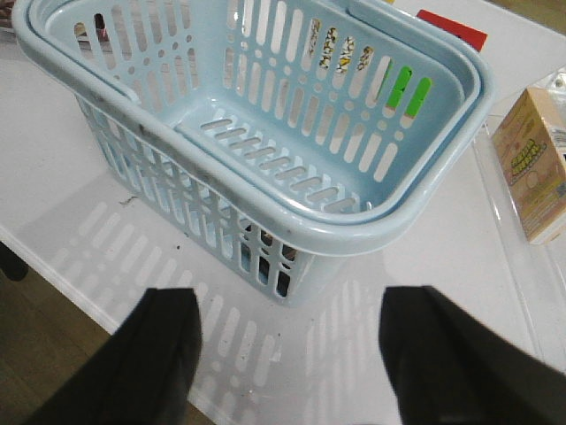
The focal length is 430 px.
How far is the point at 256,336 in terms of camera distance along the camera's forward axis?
1.240 ft

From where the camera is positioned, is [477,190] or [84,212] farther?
[477,190]

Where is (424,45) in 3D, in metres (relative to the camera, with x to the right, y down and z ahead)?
(0.114, -0.124, 0.349)

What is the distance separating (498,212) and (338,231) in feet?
1.114

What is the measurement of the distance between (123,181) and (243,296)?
0.166m

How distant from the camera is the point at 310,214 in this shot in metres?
0.230

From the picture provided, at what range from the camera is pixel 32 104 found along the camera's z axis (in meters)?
0.502

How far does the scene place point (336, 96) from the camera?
1.403 feet

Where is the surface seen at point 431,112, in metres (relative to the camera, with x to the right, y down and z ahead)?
(0.127, -0.075, 0.369)

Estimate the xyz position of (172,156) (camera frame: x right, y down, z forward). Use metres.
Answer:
(-0.064, -0.027, 0.256)

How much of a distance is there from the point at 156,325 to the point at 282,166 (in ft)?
1.291

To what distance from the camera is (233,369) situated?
360 millimetres

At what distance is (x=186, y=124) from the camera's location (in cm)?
50.1

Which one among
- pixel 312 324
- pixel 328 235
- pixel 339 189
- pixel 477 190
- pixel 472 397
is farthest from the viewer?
pixel 477 190

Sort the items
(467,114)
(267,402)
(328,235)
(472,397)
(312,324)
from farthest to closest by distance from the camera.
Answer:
(312,324) → (267,402) → (467,114) → (328,235) → (472,397)

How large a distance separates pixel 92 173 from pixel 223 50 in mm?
192

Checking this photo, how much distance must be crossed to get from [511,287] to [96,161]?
44.4cm

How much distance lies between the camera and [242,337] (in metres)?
0.376

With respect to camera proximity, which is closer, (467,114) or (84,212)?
(467,114)

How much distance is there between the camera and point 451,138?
27.9 centimetres

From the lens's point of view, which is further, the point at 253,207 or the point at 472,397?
the point at 253,207

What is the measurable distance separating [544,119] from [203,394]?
42.6 centimetres

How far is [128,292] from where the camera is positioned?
1.271 feet
